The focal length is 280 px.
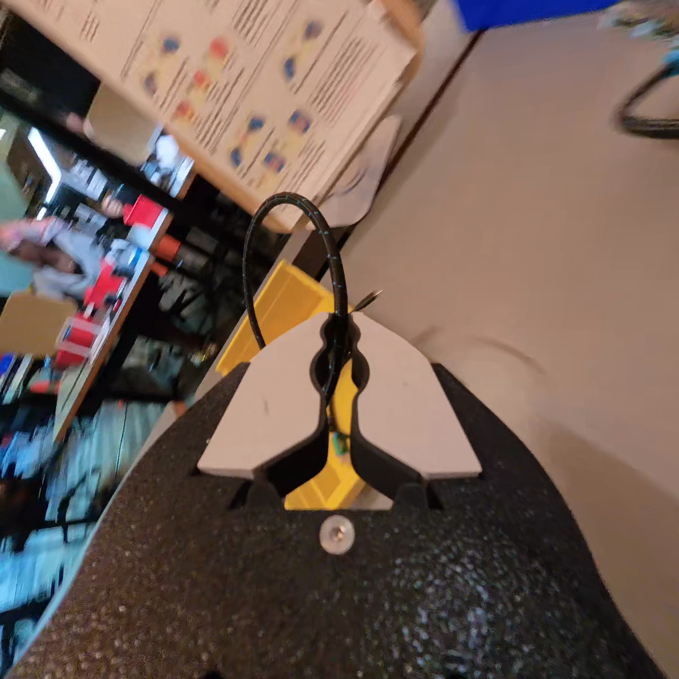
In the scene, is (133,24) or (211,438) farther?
(133,24)

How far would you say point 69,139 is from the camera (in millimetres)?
543

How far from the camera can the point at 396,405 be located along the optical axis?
7.9cm

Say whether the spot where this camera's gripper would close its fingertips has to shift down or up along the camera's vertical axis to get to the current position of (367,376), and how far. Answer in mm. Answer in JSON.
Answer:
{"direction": "down", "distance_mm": 22}

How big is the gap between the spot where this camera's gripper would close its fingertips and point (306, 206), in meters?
0.059

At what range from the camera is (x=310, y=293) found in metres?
0.501

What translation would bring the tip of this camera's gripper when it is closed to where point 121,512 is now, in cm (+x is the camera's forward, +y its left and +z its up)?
(-8.7, 4.2, -4.4)

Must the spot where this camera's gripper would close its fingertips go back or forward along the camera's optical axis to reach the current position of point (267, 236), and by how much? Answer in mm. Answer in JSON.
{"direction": "forward", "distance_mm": 1980}

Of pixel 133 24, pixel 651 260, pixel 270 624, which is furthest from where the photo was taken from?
pixel 133 24

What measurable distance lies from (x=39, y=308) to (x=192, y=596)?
75.74 inches

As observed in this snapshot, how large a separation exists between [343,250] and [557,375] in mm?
377

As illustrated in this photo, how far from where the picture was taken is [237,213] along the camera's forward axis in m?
2.119

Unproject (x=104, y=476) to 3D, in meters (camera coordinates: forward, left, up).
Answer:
(2.815, 2.322, -1.351)

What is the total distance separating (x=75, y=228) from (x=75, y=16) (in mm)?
2098

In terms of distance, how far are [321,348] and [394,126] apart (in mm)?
598

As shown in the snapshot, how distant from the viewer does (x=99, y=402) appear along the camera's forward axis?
1718 mm

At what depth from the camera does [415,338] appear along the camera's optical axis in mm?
383

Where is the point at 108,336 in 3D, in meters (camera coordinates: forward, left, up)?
(1.477, 1.199, 0.016)

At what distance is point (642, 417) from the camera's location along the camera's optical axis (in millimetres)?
234

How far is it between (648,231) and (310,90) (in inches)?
16.91

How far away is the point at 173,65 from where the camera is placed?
36.9cm

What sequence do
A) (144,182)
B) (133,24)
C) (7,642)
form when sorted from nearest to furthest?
1. (133,24)
2. (144,182)
3. (7,642)

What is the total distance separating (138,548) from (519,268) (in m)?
0.386

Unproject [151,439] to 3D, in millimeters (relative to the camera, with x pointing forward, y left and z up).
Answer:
(685, 451, -241)

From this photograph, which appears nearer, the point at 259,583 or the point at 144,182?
the point at 259,583

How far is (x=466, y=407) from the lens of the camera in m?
0.079

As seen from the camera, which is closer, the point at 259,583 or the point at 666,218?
the point at 259,583
